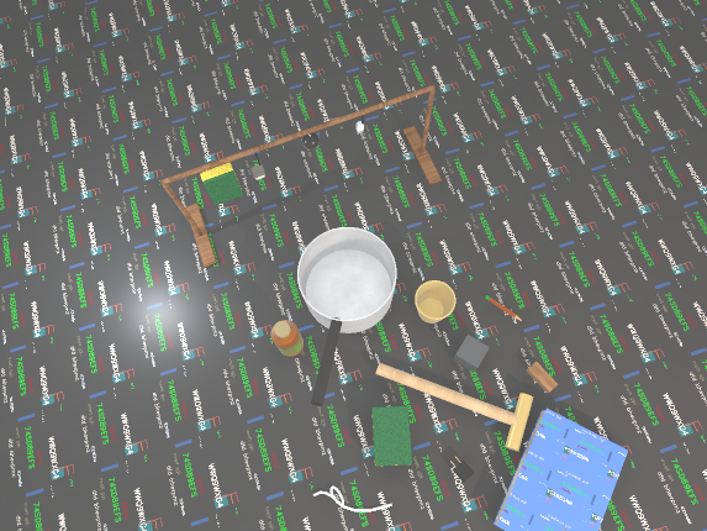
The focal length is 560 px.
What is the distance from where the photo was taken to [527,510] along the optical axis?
1.048 metres

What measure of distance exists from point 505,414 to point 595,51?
94.9 cm

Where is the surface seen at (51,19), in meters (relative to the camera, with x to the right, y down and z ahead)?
(-0.823, -0.670, 1.526)

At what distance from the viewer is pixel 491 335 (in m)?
1.198

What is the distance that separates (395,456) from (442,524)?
0.154 meters

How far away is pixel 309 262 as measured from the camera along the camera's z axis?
120.7 cm

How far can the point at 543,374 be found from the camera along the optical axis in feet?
3.767

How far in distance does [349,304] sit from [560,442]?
498 mm

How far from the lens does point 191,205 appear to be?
4.290ft

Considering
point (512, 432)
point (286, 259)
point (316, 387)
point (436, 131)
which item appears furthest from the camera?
point (436, 131)

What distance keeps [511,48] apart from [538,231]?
508 millimetres

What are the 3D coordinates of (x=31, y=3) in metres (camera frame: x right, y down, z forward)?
(-0.890, -0.724, 1.548)

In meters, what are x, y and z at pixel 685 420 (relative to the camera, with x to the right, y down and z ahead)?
(0.658, 0.307, 1.129)

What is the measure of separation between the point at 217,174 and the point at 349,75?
539 mm

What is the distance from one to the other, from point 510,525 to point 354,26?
1.227m

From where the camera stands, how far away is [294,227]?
4.247 feet

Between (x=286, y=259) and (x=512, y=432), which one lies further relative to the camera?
(x=286, y=259)

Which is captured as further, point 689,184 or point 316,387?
point 689,184

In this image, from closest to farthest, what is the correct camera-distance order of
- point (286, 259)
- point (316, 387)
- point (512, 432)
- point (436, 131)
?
point (316, 387)
point (512, 432)
point (286, 259)
point (436, 131)

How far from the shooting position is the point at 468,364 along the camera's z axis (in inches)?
45.09

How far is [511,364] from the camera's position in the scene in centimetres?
117.5

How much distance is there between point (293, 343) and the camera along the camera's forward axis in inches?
43.58
